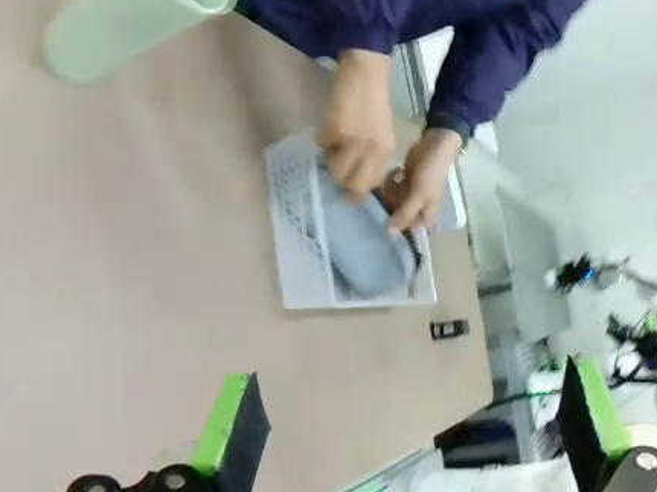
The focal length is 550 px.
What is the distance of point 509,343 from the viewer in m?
1.993

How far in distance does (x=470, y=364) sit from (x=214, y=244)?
698mm

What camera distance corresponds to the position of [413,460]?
105.8 centimetres

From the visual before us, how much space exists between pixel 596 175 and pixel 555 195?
309mm

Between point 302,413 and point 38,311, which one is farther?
point 302,413

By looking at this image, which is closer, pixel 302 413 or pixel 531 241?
pixel 302 413

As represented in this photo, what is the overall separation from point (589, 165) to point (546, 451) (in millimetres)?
2103

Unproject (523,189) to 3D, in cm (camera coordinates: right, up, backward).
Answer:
(131.3, 38.0, -353.5)

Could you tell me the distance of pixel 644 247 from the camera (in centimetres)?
305.4

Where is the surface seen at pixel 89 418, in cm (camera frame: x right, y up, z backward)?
(-18.5, -13.1, -38.2)

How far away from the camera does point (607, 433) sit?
99 millimetres

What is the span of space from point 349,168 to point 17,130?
306 mm

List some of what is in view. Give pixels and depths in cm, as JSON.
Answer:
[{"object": "basket", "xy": [299, 236], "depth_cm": 61.4}]

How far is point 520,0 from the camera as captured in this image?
26.38 inches

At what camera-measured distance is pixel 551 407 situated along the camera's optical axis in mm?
1952

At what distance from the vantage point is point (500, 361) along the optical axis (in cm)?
200.9

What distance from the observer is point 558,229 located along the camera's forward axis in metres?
3.383

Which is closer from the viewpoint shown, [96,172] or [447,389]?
[96,172]
